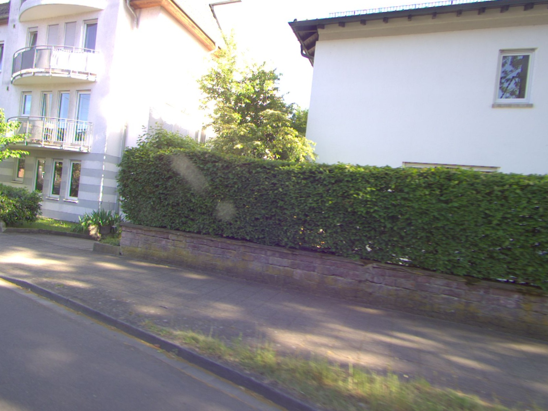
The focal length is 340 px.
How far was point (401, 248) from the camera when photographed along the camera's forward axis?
17.7ft

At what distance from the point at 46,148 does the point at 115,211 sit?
11.5 feet

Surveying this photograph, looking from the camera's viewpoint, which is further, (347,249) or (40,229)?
(40,229)

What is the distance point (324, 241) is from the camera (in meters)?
5.77

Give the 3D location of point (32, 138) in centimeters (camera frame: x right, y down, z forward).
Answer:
(-963, -258, 1331)

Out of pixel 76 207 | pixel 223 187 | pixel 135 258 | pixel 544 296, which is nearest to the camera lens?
pixel 544 296

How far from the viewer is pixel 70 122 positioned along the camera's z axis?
13.8 meters

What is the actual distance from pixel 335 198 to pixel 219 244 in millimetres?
2374

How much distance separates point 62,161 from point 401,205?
1396 centimetres

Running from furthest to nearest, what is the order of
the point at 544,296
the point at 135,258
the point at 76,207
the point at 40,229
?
the point at 76,207
the point at 40,229
the point at 135,258
the point at 544,296

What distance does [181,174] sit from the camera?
6.71 meters

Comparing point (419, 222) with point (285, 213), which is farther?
point (285, 213)

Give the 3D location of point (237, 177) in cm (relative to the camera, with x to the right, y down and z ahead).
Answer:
(-68, -49, 628)

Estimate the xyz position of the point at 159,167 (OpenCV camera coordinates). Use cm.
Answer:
(-236, -74, 695)

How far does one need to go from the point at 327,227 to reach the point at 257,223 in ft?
4.23

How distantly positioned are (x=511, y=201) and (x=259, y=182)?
3.83 meters

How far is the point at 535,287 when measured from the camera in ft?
16.2

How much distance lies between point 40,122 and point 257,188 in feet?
38.8

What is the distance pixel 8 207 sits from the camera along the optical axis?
28.9 ft

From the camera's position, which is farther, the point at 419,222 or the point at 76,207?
the point at 76,207

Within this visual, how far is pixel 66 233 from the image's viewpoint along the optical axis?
1027 centimetres

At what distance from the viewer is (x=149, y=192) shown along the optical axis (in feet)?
22.8

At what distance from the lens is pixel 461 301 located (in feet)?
16.5
